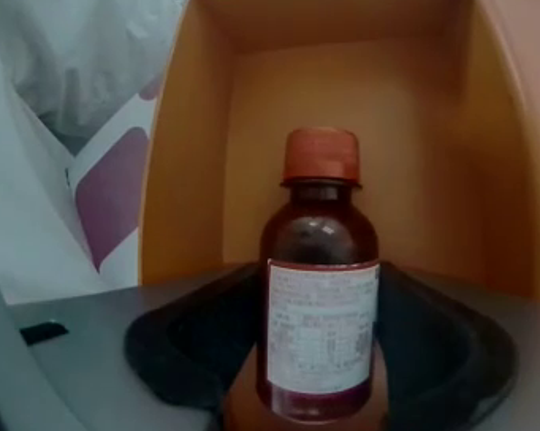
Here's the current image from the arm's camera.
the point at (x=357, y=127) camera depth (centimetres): 12.5
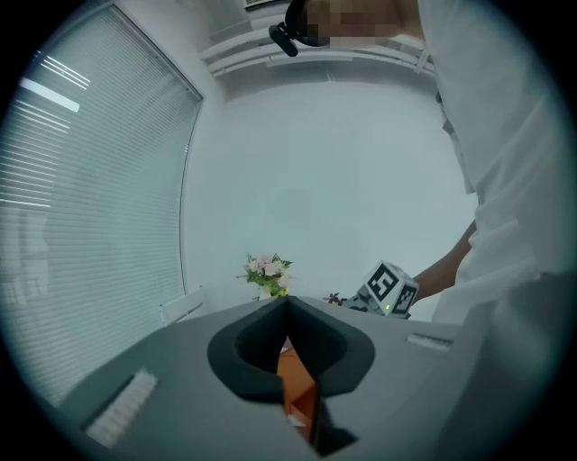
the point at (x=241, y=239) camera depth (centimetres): 73.3
